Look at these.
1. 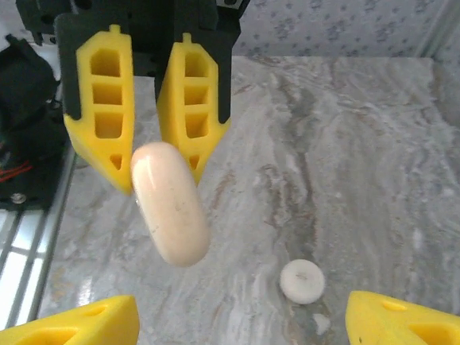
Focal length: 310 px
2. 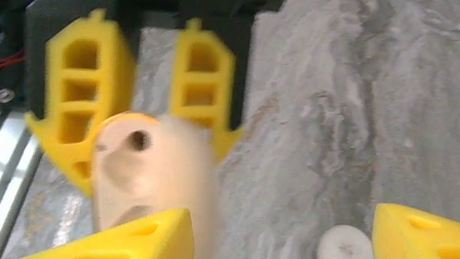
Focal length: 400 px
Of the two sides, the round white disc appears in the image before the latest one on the right.
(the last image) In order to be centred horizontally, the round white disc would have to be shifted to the left.
